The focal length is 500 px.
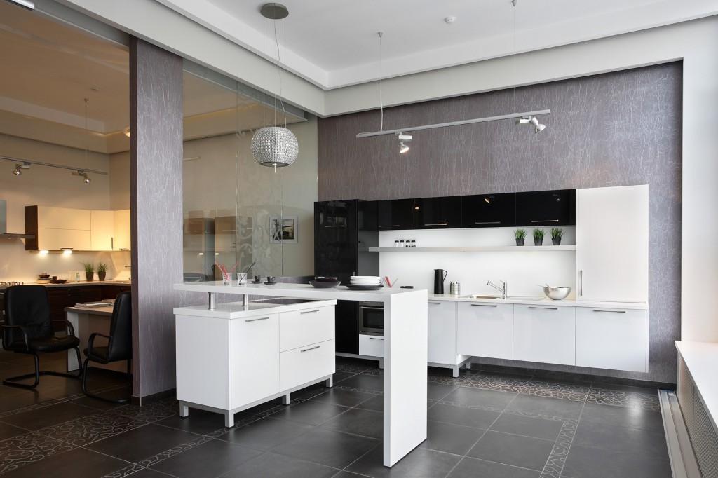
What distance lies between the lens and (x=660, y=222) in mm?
5082

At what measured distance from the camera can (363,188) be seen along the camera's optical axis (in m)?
6.91

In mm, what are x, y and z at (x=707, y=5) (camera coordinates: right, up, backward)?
(3303, 2214, -4703)

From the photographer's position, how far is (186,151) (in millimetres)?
5152

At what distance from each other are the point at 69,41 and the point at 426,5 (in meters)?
3.67

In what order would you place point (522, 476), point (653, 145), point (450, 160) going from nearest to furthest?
point (522, 476) → point (653, 145) → point (450, 160)

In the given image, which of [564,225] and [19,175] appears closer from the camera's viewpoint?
[564,225]

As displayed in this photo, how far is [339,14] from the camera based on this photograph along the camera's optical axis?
5.09m

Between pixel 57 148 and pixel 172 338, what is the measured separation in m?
6.09

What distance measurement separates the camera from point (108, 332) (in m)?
5.65

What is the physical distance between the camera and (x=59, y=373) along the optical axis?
5.55m

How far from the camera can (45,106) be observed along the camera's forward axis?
26.0 ft

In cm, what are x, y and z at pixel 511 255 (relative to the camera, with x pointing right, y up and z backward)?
(181, -20, -589)

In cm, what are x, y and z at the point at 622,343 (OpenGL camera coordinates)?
(262, -104, -492)

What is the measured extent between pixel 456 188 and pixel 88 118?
257 inches

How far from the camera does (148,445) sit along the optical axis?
353 cm

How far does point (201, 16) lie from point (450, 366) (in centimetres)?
448

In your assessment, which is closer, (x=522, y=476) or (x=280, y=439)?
(x=522, y=476)

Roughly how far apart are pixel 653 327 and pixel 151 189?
5.20m

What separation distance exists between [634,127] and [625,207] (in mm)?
898

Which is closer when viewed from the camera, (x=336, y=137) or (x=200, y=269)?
(x=200, y=269)

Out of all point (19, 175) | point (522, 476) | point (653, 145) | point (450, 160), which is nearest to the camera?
point (522, 476)

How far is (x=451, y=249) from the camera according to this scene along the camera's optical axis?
19.8 feet
